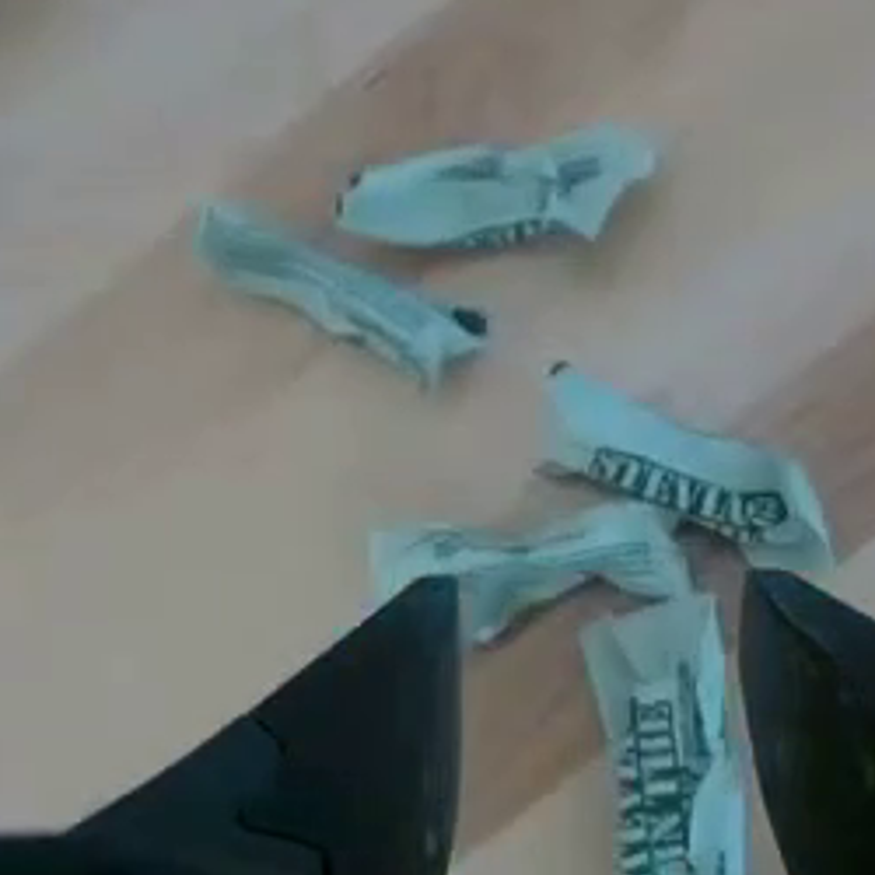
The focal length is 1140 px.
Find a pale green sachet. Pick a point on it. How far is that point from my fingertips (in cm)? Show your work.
Where the fingertips would meet: pixel (613, 626), depth ~ 11.0 cm
Pale green sachet: pixel (372, 313), depth ~ 20.3 cm
Ahead = object depth - fingertip depth = 20.3 - 11.0 = 9.3 cm
Right of the fingertips ~ -3.4 cm
Down from the fingertips ~ -4.0 cm
Total distance = sqrt(ahead**2 + right**2 + down**2) = sqrt(9.3**2 + (-3.4)**2 + (-4.0)**2) = 10.7 cm
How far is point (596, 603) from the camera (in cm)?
19.4
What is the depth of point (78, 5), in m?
0.245
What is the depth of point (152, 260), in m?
0.228
